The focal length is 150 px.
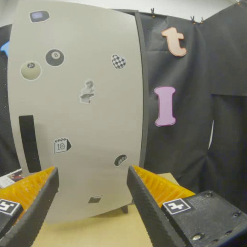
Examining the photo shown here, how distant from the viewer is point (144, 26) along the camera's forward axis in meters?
0.87

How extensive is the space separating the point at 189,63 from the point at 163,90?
1.085 ft

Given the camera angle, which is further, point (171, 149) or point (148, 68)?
point (171, 149)

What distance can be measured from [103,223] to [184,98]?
1.00 metres

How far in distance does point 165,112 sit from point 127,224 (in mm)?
812

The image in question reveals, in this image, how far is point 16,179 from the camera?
23.95 inches

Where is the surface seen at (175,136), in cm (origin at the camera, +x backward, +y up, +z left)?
(-108.5, -11.6, -39.4)

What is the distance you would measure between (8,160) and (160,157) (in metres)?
1.15

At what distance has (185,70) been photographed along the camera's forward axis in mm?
973

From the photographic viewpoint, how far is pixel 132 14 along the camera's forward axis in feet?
1.26

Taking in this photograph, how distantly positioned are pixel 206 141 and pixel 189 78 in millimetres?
585

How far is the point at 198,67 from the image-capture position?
3.235 feet

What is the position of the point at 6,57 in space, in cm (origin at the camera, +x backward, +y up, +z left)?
(-71.4, 52.5, 78.2)

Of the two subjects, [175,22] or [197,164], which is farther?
[197,164]

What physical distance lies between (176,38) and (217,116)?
736mm

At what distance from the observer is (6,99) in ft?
2.52

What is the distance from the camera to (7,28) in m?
0.66

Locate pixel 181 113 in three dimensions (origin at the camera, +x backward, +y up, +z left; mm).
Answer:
(-1048, 73, -425)

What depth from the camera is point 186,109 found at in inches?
41.15

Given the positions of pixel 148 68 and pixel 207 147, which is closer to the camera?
pixel 148 68

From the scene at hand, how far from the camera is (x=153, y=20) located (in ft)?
2.85
